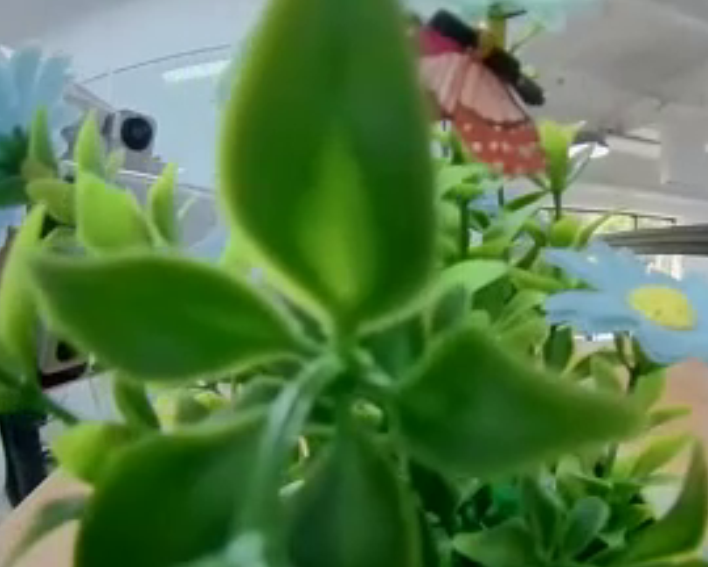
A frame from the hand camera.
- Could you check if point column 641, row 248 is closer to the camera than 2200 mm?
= Yes.
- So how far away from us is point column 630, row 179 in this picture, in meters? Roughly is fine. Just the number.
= 4.77
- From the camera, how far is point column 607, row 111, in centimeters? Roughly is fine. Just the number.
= 458
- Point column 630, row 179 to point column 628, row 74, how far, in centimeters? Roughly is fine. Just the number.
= 141
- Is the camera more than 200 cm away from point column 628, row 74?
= Yes.
